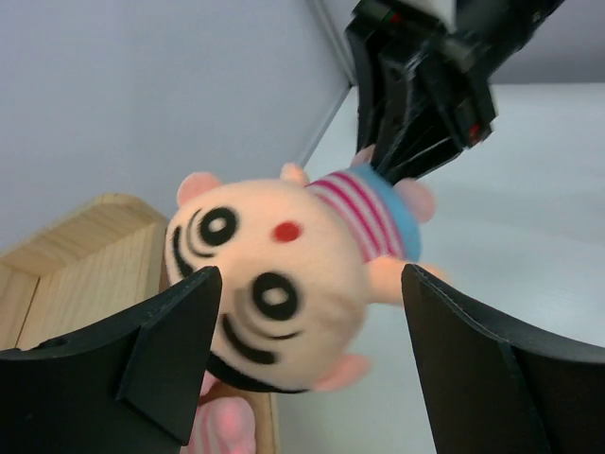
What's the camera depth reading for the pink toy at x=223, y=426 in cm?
39.0
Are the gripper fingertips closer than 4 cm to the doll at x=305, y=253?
Yes
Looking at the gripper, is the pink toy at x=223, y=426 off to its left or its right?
left
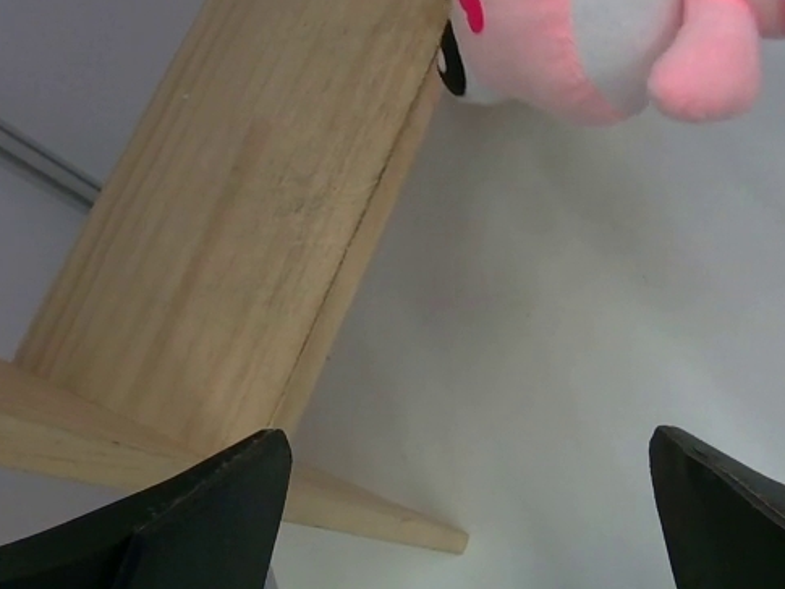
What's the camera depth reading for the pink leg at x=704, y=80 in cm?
17.2
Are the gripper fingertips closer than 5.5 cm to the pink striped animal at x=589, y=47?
No
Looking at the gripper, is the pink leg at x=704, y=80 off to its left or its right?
right
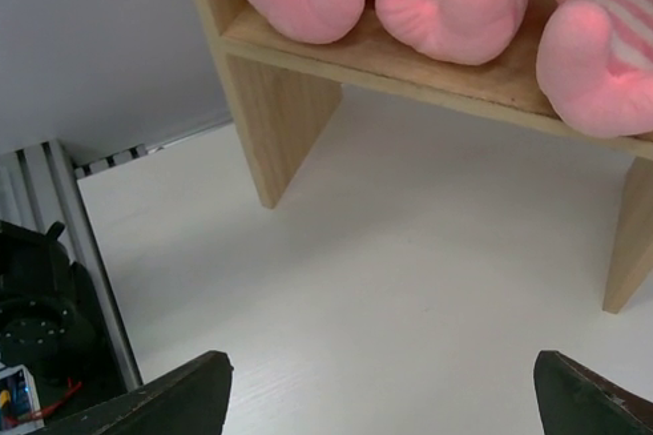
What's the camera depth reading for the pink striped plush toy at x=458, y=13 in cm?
32.5
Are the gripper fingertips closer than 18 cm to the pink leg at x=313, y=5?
No
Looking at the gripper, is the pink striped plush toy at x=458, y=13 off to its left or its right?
right
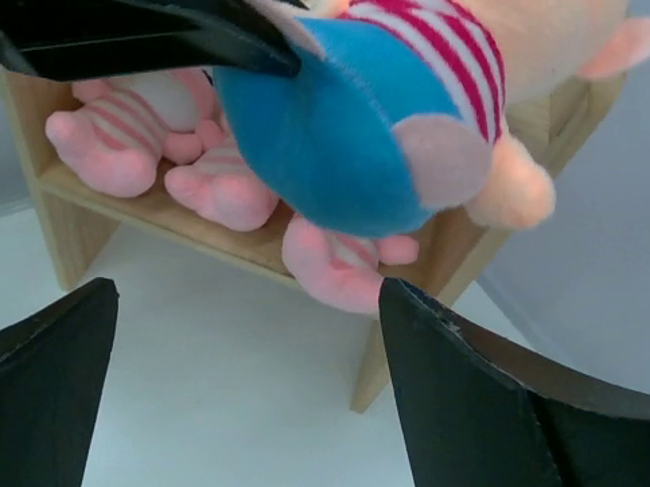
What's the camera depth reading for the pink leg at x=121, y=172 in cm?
44.4
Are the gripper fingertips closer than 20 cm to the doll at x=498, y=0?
Yes
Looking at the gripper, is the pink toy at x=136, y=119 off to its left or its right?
left
